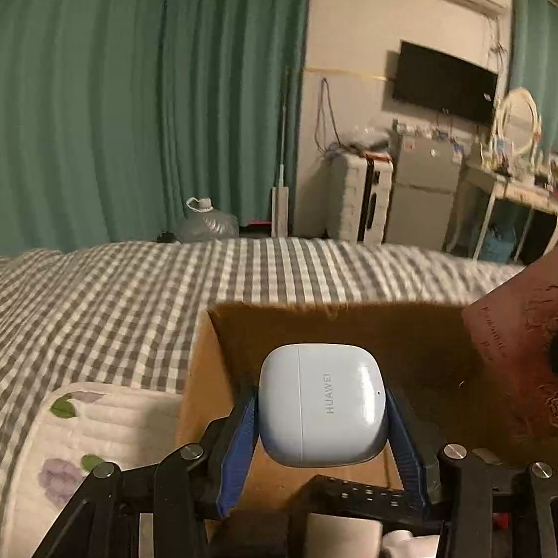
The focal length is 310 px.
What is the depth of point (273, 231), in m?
2.112
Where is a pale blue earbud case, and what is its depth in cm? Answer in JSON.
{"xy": [324, 407], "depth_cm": 9.9}
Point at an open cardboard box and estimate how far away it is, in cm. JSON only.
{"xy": [334, 323], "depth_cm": 19.1}
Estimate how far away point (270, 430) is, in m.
0.095
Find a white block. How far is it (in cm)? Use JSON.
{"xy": [341, 553], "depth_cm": 14.9}
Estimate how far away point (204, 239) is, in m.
1.341
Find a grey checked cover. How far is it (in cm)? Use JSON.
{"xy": [99, 313], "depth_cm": 27.6}
